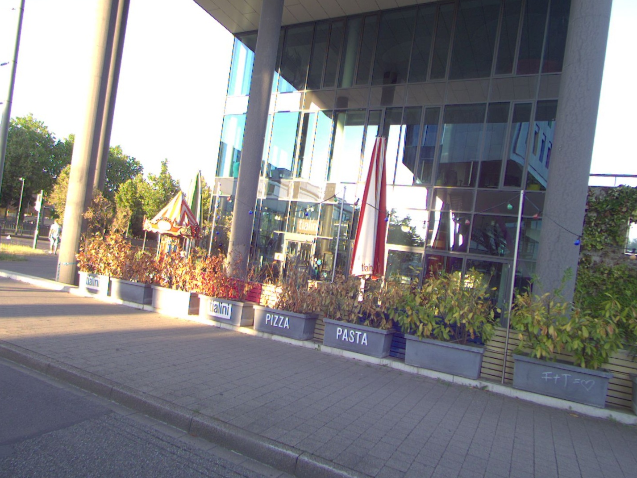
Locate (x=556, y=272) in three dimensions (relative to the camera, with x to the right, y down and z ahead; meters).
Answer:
(3.91, 0.54, 7.60)

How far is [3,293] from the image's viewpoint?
8428 millimetres

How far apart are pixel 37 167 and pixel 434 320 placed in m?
65.3

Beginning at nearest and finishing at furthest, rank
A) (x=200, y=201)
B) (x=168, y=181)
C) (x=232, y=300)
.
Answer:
(x=232, y=300)
(x=200, y=201)
(x=168, y=181)

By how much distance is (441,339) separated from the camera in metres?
6.38

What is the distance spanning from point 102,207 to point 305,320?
25.0 ft

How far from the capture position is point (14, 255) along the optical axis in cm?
1930

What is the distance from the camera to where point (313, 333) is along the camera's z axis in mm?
7334

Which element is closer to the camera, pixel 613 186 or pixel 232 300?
pixel 232 300

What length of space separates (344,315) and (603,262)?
1455 centimetres

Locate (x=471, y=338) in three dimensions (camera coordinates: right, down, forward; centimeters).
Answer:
(215, 137, 639)

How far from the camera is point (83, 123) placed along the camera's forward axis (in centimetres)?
1108

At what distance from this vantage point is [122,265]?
9027 mm

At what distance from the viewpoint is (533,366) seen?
568 centimetres

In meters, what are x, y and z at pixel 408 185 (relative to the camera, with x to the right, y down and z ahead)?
(3.05, -1.76, 15.51)

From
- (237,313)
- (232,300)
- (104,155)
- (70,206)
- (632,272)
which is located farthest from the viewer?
(632,272)

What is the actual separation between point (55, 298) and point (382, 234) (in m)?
7.40

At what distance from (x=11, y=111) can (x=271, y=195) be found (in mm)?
10613

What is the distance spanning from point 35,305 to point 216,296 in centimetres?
325

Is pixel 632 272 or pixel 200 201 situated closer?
pixel 200 201

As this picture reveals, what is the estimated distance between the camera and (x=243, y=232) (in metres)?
11.8

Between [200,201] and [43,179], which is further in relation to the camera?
[43,179]

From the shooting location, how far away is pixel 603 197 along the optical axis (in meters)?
17.6
